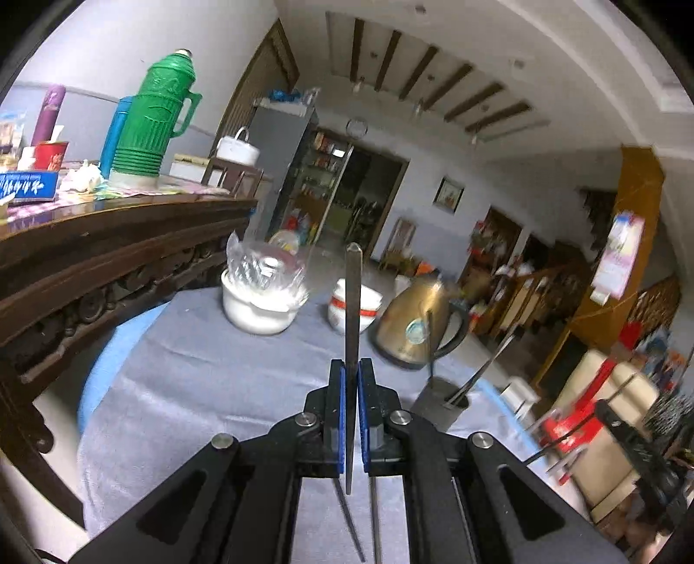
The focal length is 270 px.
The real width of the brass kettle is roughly 8.2 inches.
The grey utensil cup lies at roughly 13.9 inches from the camera.
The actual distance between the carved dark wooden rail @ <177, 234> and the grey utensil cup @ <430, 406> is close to 22.2 inches.
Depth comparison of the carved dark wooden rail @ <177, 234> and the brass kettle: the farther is the brass kettle.
